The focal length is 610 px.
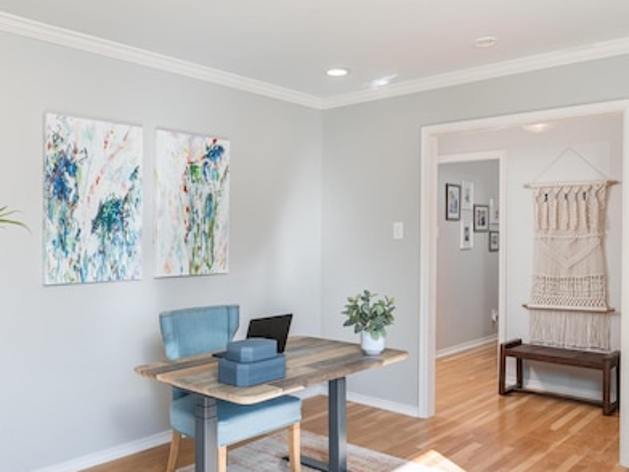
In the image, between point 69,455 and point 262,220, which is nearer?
point 69,455

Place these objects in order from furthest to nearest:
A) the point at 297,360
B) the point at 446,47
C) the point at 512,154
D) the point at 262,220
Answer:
1. the point at 512,154
2. the point at 262,220
3. the point at 446,47
4. the point at 297,360

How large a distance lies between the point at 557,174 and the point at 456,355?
2.36m

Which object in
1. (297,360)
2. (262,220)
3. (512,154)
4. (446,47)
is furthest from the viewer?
(512,154)

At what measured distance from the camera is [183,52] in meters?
3.69

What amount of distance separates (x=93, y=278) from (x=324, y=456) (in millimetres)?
1696

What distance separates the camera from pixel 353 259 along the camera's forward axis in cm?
484

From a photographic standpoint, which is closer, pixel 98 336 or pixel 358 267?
pixel 98 336

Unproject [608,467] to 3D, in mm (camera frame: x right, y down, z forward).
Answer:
(1679, 1328, 3555)

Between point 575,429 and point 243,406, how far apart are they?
2592mm

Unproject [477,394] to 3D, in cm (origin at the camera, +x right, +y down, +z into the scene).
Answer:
(136, 133, 517)

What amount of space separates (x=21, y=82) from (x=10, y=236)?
80cm

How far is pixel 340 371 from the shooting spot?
2843 millimetres

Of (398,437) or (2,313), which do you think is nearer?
(2,313)

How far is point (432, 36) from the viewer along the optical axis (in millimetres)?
3454

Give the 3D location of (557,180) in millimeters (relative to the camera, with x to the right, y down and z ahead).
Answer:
(2047, -463, 5299)

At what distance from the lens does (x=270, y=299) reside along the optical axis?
4.57 meters

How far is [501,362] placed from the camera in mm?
5160

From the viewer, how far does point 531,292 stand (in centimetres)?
542

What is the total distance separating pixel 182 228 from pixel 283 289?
3.59ft

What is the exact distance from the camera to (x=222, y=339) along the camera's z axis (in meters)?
3.39

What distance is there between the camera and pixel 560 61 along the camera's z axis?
3802mm

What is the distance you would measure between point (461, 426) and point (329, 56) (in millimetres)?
2641
